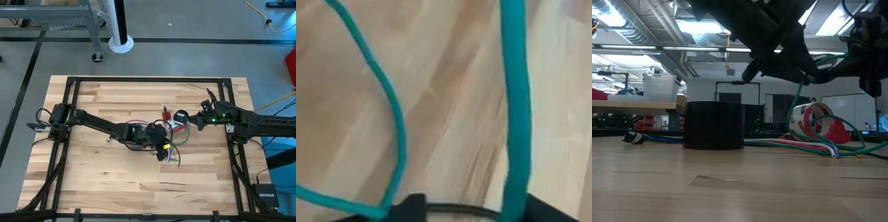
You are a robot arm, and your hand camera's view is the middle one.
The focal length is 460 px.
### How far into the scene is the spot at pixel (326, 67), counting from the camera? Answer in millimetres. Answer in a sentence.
The spot at pixel (326, 67) sits 257 mm from the camera.

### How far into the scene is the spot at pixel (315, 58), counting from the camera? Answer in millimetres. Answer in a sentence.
The spot at pixel (315, 58) sits 258 mm from the camera.

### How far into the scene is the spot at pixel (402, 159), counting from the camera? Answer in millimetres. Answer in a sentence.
The spot at pixel (402, 159) sits 236 mm from the camera.

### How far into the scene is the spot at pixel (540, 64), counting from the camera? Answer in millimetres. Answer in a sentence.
The spot at pixel (540, 64) sits 309 mm from the camera.

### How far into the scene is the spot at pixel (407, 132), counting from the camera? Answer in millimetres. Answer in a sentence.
The spot at pixel (407, 132) sits 249 mm from the camera.

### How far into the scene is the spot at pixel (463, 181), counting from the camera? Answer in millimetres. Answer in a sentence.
The spot at pixel (463, 181) sits 243 mm from the camera.

